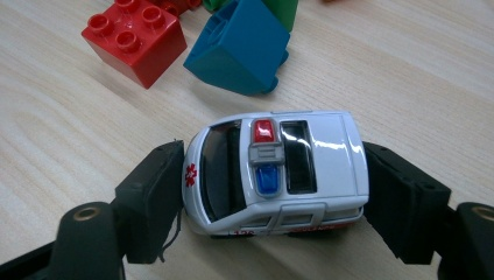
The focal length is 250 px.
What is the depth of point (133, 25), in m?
0.113
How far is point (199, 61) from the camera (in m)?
0.108
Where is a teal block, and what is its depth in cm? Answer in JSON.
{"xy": [238, 49], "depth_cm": 9.9}
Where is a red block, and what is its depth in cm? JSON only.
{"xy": [136, 39], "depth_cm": 10.5}
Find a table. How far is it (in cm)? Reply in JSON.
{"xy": [71, 140], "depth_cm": 11.4}
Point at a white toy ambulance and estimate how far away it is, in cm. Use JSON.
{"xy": [276, 172], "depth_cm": 6.7}
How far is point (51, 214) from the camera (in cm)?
10.3
